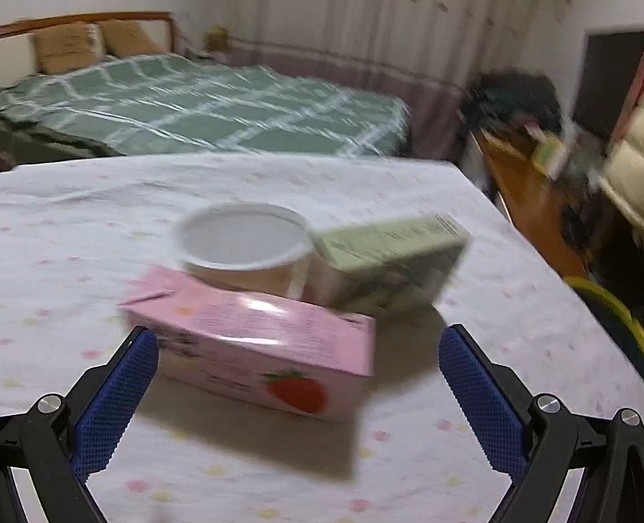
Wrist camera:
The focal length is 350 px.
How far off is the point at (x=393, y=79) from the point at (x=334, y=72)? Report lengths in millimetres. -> 547 millimetres
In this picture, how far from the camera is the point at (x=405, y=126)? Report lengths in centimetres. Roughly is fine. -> 170 centimetres
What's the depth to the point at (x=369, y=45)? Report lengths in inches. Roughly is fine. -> 103 inches
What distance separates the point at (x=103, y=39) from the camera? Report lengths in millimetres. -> 1701 millimetres
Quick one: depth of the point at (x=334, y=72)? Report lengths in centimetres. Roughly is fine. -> 282 centimetres
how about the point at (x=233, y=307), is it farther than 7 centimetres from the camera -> yes
